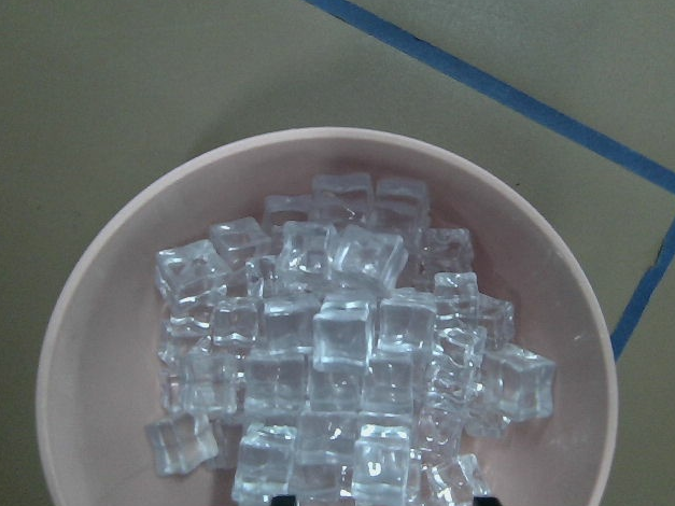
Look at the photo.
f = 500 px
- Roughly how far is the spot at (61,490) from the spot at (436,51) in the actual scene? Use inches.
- Roughly 9.9 inches.
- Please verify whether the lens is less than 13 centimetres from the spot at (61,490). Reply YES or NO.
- NO
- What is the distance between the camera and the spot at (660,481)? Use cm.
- The depth is 28.0 centimetres.
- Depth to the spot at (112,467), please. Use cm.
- 20.2 centimetres from the camera.
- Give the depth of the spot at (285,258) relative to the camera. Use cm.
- Somewhere near 20.2 centimetres.
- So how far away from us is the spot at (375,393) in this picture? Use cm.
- Approximately 21.2 centimetres.
